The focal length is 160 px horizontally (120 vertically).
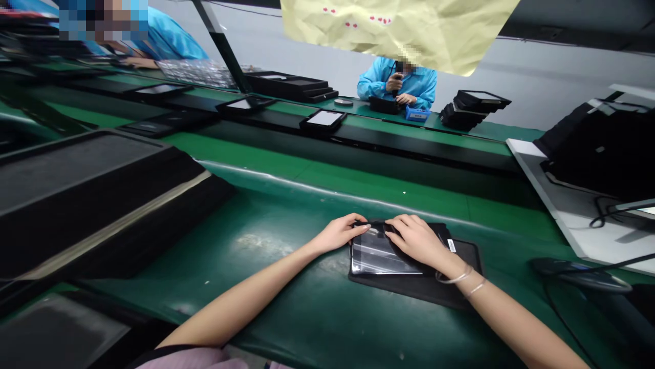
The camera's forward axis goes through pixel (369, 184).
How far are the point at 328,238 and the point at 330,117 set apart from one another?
0.73m

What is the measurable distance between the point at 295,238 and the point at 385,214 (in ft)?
0.68

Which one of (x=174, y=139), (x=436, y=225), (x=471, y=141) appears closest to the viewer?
(x=436, y=225)

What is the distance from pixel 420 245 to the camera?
0.886 ft

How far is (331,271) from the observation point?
302mm

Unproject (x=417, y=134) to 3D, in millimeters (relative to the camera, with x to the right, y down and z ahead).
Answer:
(233, -322, 792)

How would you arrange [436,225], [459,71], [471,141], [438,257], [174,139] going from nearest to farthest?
1. [459,71]
2. [438,257]
3. [436,225]
4. [174,139]
5. [471,141]

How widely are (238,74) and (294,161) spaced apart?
83.1cm

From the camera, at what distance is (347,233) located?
0.31 m

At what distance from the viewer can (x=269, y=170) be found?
49.4cm

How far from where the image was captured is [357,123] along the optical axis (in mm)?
803

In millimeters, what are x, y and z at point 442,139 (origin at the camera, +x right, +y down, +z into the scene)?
(355, -287, 793)

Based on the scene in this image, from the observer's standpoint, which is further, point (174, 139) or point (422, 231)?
point (174, 139)

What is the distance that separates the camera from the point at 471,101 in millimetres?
742

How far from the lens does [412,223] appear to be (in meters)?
0.31

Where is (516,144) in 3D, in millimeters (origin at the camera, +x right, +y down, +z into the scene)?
(692, -253, 768)

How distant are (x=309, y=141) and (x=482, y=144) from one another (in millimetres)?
785

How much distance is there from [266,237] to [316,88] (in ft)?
3.52

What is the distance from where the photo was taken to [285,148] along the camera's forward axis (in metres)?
0.58

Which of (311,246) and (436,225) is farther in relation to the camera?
(436,225)

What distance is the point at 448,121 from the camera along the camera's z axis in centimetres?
85.0

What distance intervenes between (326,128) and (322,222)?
1.804 ft

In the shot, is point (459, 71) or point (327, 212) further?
point (327, 212)
